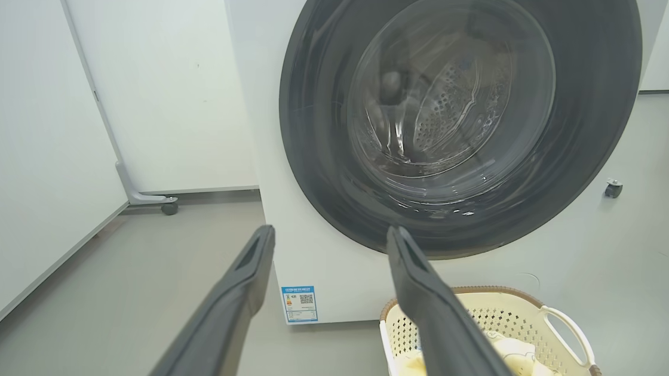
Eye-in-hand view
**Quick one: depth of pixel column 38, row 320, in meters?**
0.707 meters.

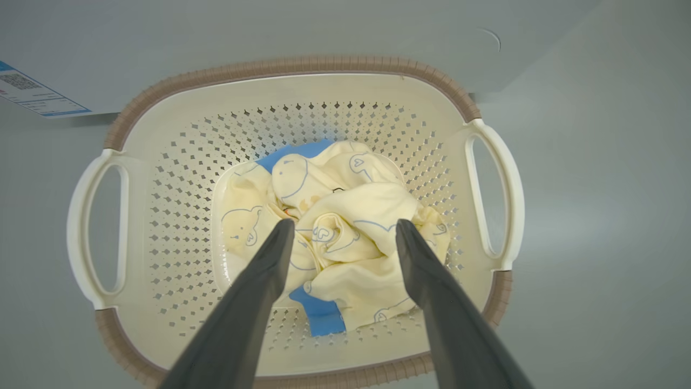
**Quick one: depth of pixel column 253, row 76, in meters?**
0.214 meters.

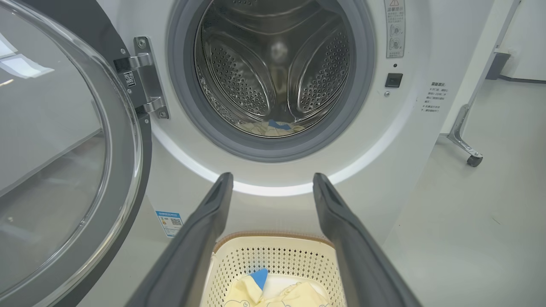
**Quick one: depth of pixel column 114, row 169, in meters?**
0.276 meters.

